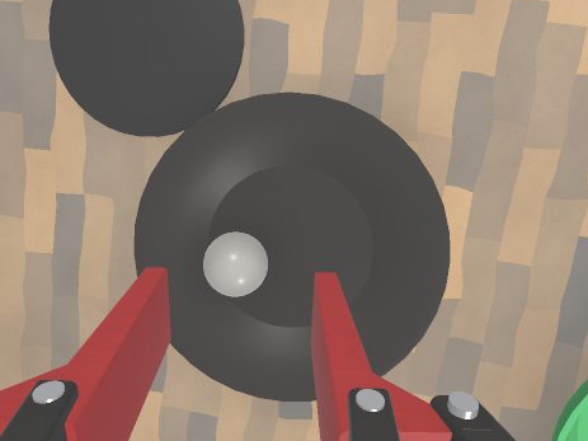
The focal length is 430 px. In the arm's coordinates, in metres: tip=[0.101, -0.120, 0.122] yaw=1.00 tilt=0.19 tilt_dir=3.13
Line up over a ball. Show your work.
Ball: pixel (235, 264)
Where the gripper would land: (275, 240)
Gap right in the picture ≈ -0.013 m
Gap up in the picture ≈ -0.005 m
Picture right, in the arm's axes = (cos(yaw), sin(yaw)) = (cos(1.00), sin(1.00)) = (0.540, 0.841)
Picture up, in the arm's axes = (-sin(yaw), cos(yaw)) = (-0.841, 0.540)
Move = gap right × picture right + gap up × picture up = -0.013 × (0.540, 0.841) + (-0.005) × (-0.841, 0.540) = (-0.003, -0.014) m
Target = tip + move = (0.101, -0.120) + (-0.003, -0.014) = (0.098, -0.134) m
Distance to move = √((-0.003)² + (-0.014)²) = 0.014 m
Lined up to begin with (within 0.02 m)? 0.014 < 0.02, so yes
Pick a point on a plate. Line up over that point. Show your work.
Plate: pixel (306, 223)
Where the gripper would land: (275, 240)
Gap right in the picture ≈ 0.014 m
Gap up in the picture ≈ 0.009 m
Picture right, in the arm's axes = (cos(yaw), sin(yaw)) = (cos(1.00), sin(1.00)) = (0.540, 0.841)
Picture up, in the arm's axes = (-sin(yaw), cos(yaw)) = (-0.841, 0.540)
Move = gap right × picture right + gap up × picture up = 0.014 × (0.540, 0.841) + 0.009 × (-0.841, 0.540) = (0.000, 0.017) m
Target = tip + move = (0.101, -0.120) + (0.000, 0.017) = (0.101, -0.103) m
Distance to move = √(0.000² + 0.017²) = 0.017 m
Lined up to begin with (within 0.02 m)? 0.017 < 0.02, so yes
